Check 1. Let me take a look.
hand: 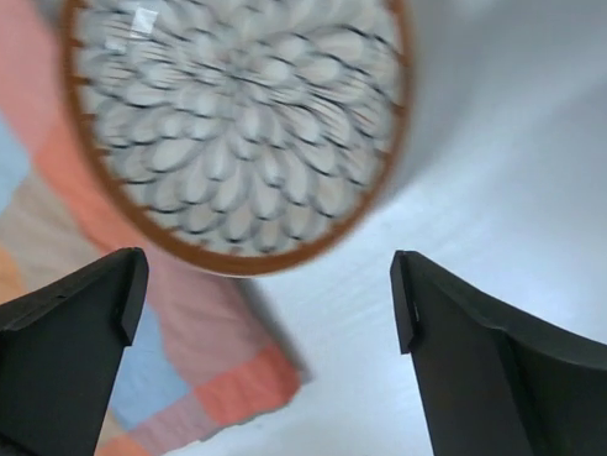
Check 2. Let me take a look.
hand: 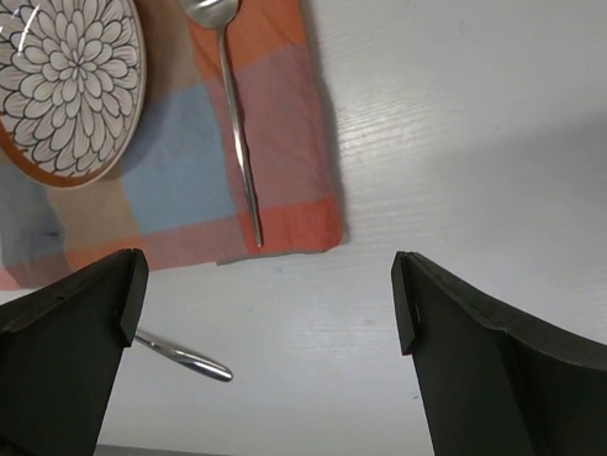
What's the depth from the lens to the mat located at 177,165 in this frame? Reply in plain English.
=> 380 mm, roughly.
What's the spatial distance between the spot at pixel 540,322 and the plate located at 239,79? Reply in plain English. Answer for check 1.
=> The distance is about 213 mm.
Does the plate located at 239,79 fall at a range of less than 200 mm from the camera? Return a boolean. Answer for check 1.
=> False
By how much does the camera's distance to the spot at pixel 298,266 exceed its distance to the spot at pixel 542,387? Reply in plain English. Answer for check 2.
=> Roughly 299 mm farther from the camera.
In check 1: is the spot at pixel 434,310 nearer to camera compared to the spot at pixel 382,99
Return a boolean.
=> True
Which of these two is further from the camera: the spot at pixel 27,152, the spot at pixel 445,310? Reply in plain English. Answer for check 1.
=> The spot at pixel 27,152 lies farther out.
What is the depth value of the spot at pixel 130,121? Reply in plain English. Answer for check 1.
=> 284 mm.
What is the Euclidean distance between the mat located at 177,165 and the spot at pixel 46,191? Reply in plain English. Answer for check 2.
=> It's about 163 mm.
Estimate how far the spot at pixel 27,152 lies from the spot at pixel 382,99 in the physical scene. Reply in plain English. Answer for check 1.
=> approx 271 mm
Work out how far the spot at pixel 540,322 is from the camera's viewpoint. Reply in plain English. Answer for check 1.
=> It's 92 mm away.
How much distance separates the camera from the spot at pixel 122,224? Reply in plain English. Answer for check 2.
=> I'd say 417 mm.
